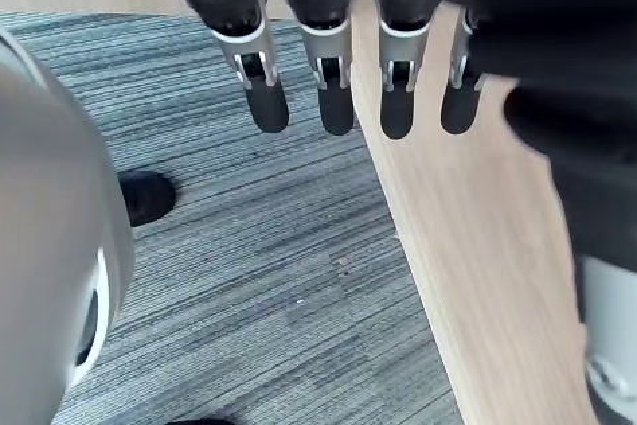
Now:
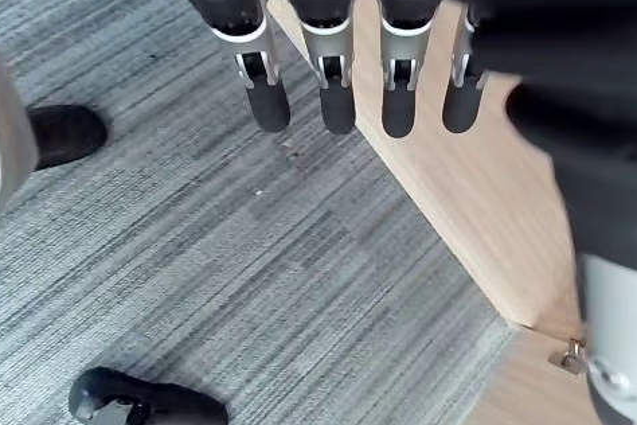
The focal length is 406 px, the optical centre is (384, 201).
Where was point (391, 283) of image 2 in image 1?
[392, 424]
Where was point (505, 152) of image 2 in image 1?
[537, 327]
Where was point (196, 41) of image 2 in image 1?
[295, 150]
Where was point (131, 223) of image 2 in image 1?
[176, 301]
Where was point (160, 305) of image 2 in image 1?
[171, 390]
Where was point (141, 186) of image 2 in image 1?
[200, 268]
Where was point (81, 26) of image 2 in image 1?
[203, 111]
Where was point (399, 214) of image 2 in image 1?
[420, 355]
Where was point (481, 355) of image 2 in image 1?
out of view
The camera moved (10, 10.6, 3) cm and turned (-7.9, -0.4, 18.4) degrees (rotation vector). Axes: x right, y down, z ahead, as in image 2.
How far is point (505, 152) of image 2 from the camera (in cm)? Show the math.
Same point in image 1: (537, 327)
Lens distortion: small
Without the rotation = (537, 327) rotated by (7.9, 0.4, -18.4) degrees = (559, 216)
Disparity in y = 216 - 152 = 64 px
Pixels from centre = 216 - 201 = 15 px
Depth = (focal length * move down - pixels from centre * move ahead) / disparity = (406 * 10.6 - 15 * 3) / 64 = (4303.6 - 45) / 64 = 4258.6 / 64 = 66.5 cm
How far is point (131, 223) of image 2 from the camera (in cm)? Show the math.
Same point in image 1: (176, 301)
Lens distortion: small
Without the rotation = (176, 301) rotated by (7.9, 0.4, -18.4) degrees = (218, 301)
Disparity in x = 218 - 131 = 87 px
Pixels from centre = 218 - 384 = -166 px
Depth = (focal length * move right - pixels from centre * move ahead) / disparity = (406 * 10 - (-166) * 3) / 87 = (4060 - (-498)) / 87 = 4558 / 87 = 52.4 cm
